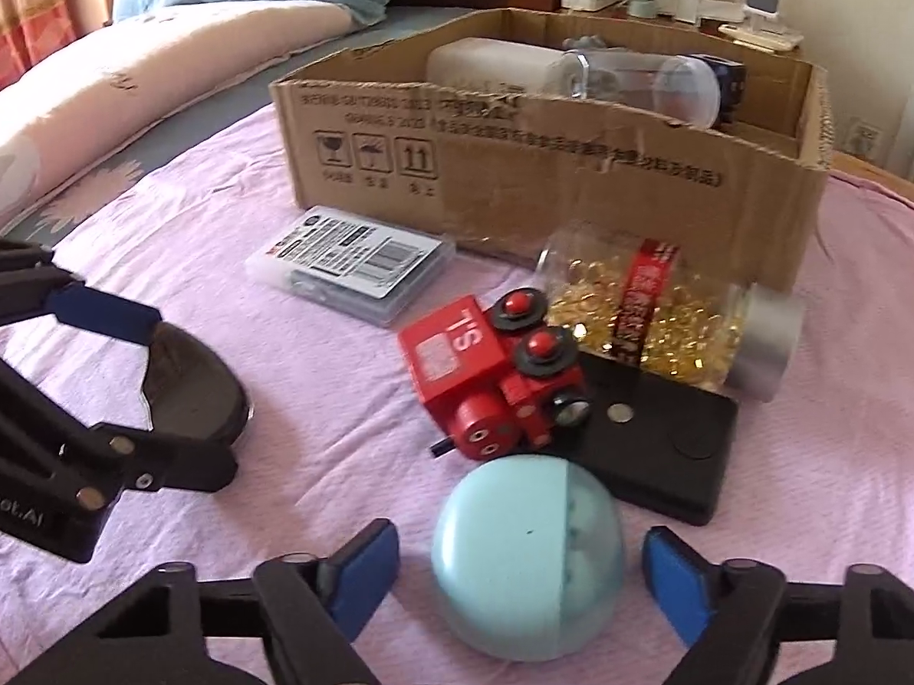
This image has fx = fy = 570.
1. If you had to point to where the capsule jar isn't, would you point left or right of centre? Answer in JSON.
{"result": "left"}
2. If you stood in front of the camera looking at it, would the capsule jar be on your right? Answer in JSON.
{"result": "no"}
